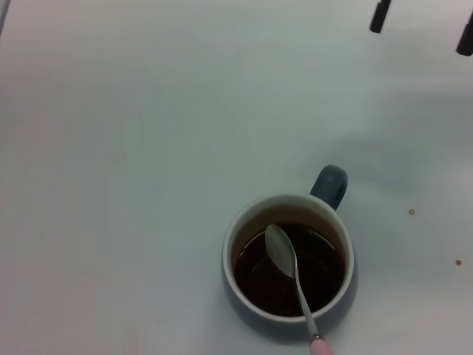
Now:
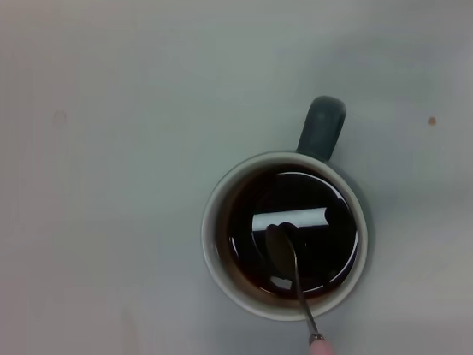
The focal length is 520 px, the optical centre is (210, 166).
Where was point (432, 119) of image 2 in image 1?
[412, 210]
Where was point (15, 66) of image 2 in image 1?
[88, 113]
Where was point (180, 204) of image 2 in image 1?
[197, 243]
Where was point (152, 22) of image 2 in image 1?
[205, 101]
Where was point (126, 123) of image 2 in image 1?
[167, 171]
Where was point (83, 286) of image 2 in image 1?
[98, 299]
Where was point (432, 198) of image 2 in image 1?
[406, 273]
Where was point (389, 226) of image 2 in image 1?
[369, 290]
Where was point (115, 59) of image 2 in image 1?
[169, 122]
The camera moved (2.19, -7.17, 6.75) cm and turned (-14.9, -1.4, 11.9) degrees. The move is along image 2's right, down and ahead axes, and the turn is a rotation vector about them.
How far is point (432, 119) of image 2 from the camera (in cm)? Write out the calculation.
Same point in image 1: (412, 210)
Lens distortion: small
Corrected for the turn = (412, 210) rotated by (14.9, 1.4, -11.9) degrees = (422, 29)
Disparity in y = 29 − 119 = -90 px
Pixels from centre = 29 − 166 = -137 px
Depth = (focal length × move down − pixels from centre × move ahead) / disparity = (520 × (-7.17) − (-137) × 6.75) / (-90) = (-3728.4 − (-924.75)) / (-90) = -2803.65 / (-90) = 31.2 cm
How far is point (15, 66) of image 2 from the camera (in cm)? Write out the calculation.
Same point in image 1: (88, 113)
Lens distortion: small
Corrected for the turn = (88, 113) rotated by (14.9, 1.4, -11.9) degrees = (72, -2)
Disparity in y = -2 − 66 = -68 px
Pixels from centre = -2 − 166 = -168 px
Depth = (focal length × move down − pixels from centre × move ahead) / disparity = (520 × (-7.17) − (-168) × 6.75) / (-68) = (-3728.4 − (-1134)) / (-68) = -2594.4 / (-68) = 38.2 cm
